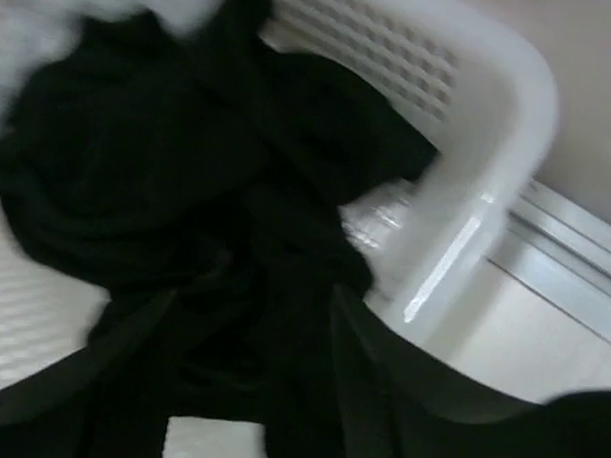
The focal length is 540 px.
Which sits further from the lens, point (429, 330) or point (127, 83)? point (127, 83)
Which sits further from the lens, point (395, 400) or point (306, 82)? point (306, 82)
camera to point (337, 42) distance pls
[metres] 0.270
How far from the camera would you say point (156, 2) is (metres)? 0.279
Please give distance of point (337, 42) from point (396, 101). [metres] 0.042
Could you tell me how far apart point (429, 330) and point (306, 82) really are (metres)? 0.134
How far into the scene is point (396, 101), counting from the camera (metres)? 0.273
